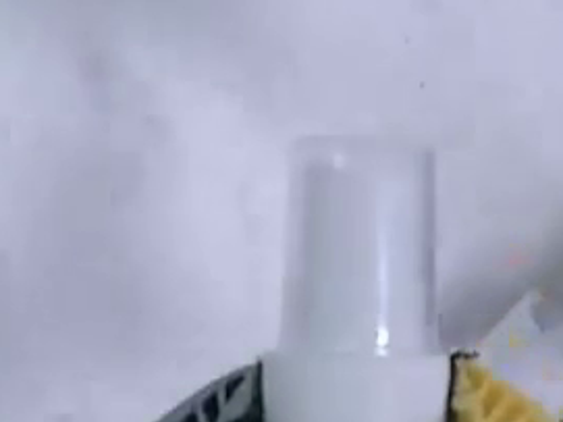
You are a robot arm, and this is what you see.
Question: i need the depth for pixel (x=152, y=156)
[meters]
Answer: 0.185

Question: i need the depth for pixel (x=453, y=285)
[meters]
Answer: 0.188

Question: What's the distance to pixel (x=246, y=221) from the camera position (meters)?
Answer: 0.187

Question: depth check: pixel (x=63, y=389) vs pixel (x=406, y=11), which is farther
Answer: pixel (x=63, y=389)

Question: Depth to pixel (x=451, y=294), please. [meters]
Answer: 0.189

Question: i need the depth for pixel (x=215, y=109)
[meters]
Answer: 0.180

